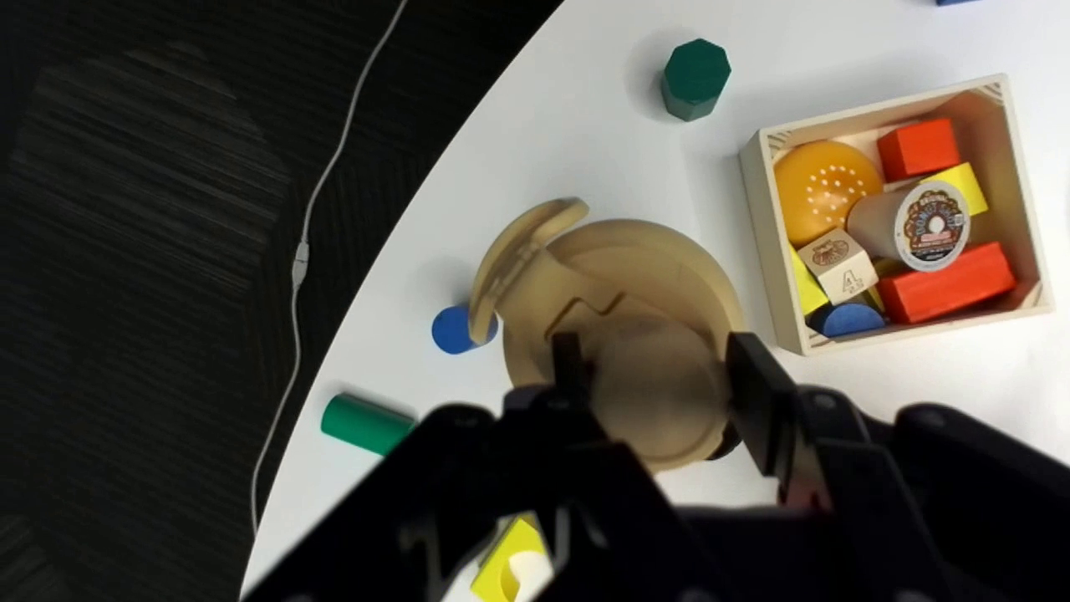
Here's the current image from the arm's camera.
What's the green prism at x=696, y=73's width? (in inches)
Around 1.4 inches, I'd say.

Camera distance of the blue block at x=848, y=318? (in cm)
Approximately 37.2 centimeters.

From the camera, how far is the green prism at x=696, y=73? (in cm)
37.1 centimeters from the camera.

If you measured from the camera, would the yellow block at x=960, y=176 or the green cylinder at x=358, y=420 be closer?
Looks like the yellow block.

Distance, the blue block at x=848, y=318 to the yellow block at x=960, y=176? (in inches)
It comes to 4.0 inches.

